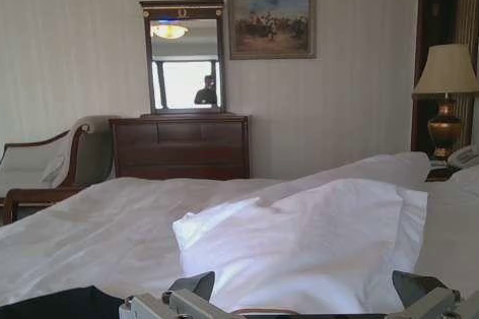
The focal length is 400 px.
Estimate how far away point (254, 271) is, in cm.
43.3
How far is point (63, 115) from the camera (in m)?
3.710
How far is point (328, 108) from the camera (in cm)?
376.1
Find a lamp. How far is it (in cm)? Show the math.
Location: (449, 73)
Endpoints: (430, 136), (464, 44)
Size in pixels = sqrt((464 - 430)^2 + (136 - 44)^2) = 98 px
Real size: about 57.8 cm
Depth = focal length * real size / size in pixels = 400 * 57.8 / 98 = 235.9 cm
